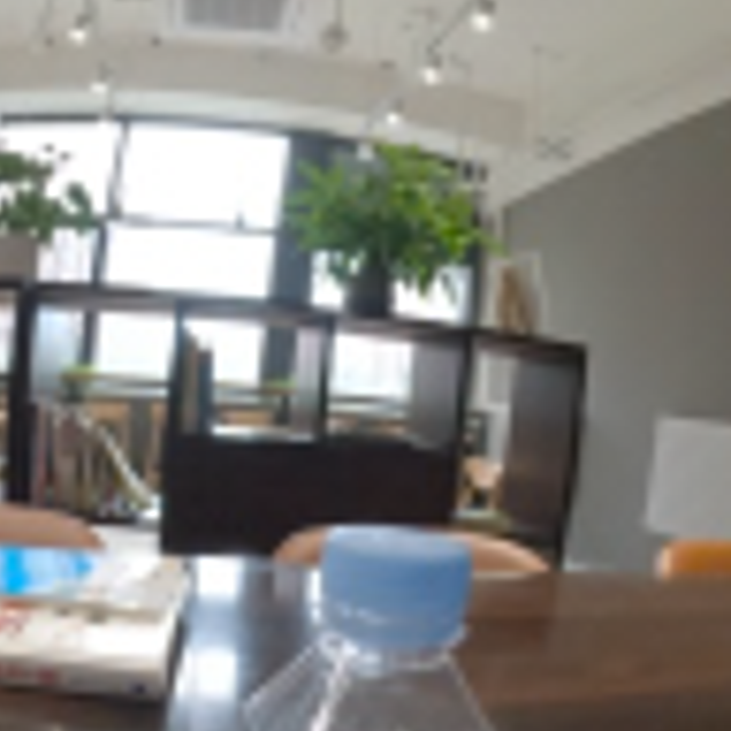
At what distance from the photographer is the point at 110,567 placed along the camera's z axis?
0.574m

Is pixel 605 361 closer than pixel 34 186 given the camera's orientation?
No

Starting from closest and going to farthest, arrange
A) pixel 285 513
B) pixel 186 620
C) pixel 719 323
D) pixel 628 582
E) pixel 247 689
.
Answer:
pixel 247 689 < pixel 186 620 < pixel 628 582 < pixel 285 513 < pixel 719 323

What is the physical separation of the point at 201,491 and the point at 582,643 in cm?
111.5

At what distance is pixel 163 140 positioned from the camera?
231.06 inches

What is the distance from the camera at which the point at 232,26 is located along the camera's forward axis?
349.7cm

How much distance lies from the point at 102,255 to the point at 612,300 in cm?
429.6

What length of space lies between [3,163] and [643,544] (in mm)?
3822

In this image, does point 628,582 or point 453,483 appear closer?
point 628,582

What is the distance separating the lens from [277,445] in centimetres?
157.1

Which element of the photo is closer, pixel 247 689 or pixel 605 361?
pixel 247 689

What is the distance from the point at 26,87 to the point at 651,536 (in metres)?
6.157

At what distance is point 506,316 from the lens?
6.496 ft

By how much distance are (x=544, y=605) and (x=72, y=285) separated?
4.147ft

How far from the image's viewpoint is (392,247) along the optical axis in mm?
1798

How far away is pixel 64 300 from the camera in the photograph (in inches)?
59.97

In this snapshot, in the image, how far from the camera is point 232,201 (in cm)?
599.9

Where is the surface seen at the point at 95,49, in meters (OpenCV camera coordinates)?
(-2.383, -3.026, 5.218)

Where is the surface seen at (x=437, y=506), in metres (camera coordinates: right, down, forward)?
(0.190, 0.363, 1.711)

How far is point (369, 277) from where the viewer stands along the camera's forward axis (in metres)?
1.783

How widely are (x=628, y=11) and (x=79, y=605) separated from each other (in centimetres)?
469.2

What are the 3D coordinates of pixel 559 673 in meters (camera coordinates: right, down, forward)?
(0.163, 0.248, 0.491)

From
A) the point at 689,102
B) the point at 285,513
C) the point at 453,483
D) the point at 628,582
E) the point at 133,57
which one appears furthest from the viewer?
the point at 133,57
